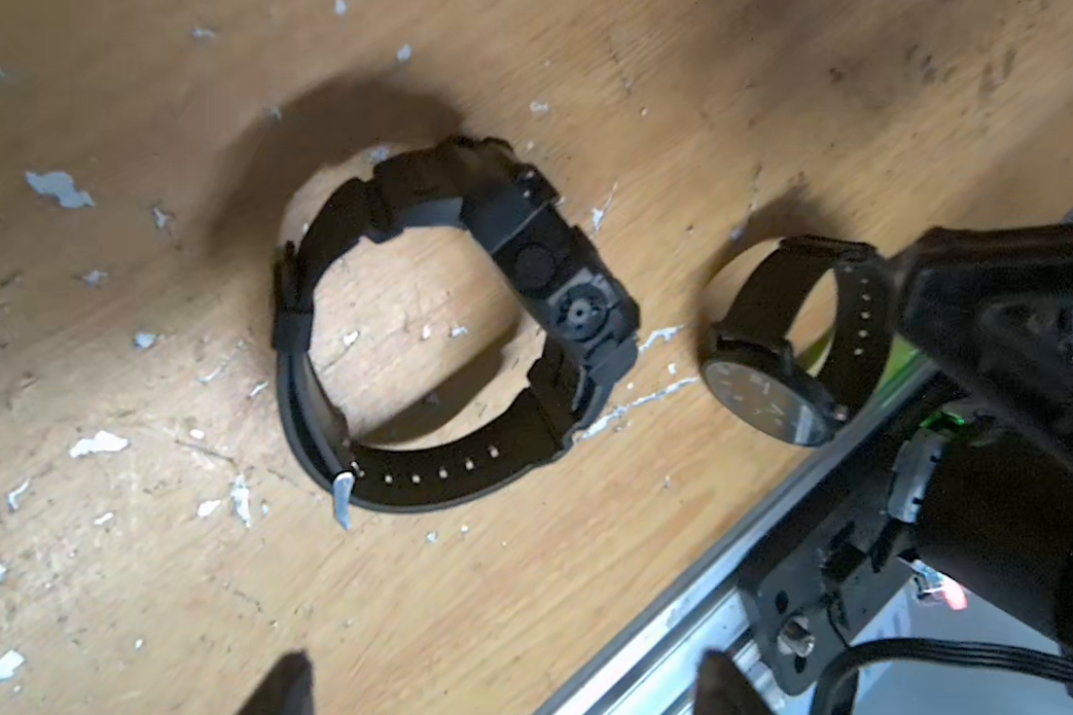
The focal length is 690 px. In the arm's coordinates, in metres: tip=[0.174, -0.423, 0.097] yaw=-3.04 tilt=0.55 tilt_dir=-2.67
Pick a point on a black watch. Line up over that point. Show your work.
Black watch: at (790, 402)
Going straight down, the gripper lands at: (345, 476)
Error right in the image ≈ 0.125 m
Error up in the image ≈ -0.007 m (measured parallel to the ground, though from here the point appears above the landing spot)
Image right, in the arm's axes = (cos(yaw), sin(yaw)) = (cos(-3.04), sin(-3.04)) = (-0.995, -0.101)
Image up, in the arm's axes = (-sin(yaw), cos(yaw)) = (0.101, -0.995)
Move = error right * image right + error up * image up = 0.125 * (-0.995, -0.101) + (-0.007) * (0.101, -0.995) = (-0.125, -0.006) m
Goal = tip + move = (0.174, -0.423) + (-0.125, -0.006) = (0.049, -0.429) m
Distance to move = sqrt((-0.125)^2 + (-0.006)^2) = 0.125 m
Lined up before moving (within 0.02 m)? 0.125 >= 0.02, so no
